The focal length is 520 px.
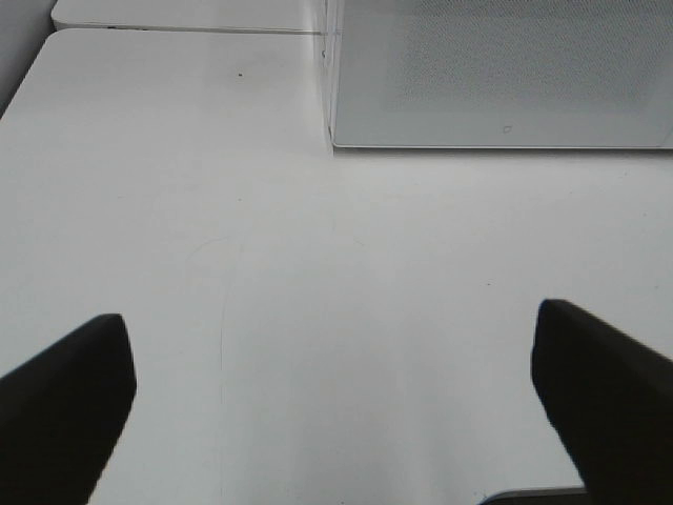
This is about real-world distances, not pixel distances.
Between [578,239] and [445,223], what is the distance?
0.122 meters

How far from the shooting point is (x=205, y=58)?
0.645 metres

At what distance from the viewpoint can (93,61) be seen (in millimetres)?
628

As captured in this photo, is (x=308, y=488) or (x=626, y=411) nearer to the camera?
(x=626, y=411)

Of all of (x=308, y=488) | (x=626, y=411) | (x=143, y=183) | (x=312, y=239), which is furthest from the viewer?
(x=143, y=183)

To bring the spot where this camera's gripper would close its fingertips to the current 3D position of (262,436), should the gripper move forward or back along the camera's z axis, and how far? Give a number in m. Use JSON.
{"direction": "forward", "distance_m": 0.228}

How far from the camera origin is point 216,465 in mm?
335

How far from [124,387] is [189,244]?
0.345 meters

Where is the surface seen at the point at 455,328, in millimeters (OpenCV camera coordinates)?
(96, 78, 411)

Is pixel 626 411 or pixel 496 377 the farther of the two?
pixel 496 377

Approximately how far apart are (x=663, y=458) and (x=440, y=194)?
43.8 cm

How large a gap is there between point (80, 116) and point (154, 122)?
0.256 ft

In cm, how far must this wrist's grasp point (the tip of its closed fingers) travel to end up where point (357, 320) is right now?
29.3

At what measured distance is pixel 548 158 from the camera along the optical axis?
55.3 centimetres

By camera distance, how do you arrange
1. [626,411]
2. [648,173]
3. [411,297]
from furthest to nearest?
[648,173] → [411,297] → [626,411]

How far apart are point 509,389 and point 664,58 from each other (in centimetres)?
33.5

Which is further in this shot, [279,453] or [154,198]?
[154,198]

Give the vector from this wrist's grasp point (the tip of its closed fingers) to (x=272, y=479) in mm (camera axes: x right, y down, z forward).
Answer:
(-39, 126, 210)

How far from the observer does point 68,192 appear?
1.593 feet

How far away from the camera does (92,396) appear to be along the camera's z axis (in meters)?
0.102

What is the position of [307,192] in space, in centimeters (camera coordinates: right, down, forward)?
(-2.6, -3.6, 50.2)

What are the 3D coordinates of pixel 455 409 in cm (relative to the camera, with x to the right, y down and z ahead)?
(8.5, 12.7, 36.7)

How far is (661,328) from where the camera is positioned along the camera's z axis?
1.380ft

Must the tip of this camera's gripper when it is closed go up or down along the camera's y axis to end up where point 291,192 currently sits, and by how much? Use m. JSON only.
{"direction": "up", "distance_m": 0.068}

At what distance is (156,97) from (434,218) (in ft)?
1.117

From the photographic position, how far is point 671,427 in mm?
78

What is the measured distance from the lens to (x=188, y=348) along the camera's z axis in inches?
15.24
